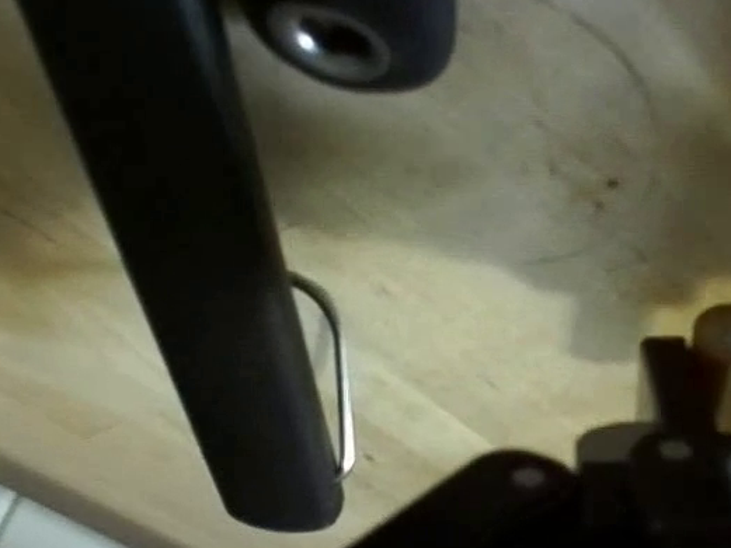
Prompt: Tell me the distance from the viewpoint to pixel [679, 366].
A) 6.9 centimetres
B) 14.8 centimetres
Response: B

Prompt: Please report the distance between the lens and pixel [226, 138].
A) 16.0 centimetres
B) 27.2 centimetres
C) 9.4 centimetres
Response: A

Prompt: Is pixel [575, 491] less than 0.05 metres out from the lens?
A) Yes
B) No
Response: B

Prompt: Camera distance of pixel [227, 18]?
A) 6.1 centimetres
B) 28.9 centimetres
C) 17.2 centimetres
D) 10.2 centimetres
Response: C

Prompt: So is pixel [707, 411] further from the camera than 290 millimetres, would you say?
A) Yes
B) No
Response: B

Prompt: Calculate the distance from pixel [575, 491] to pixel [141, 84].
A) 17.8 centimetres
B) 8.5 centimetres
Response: B

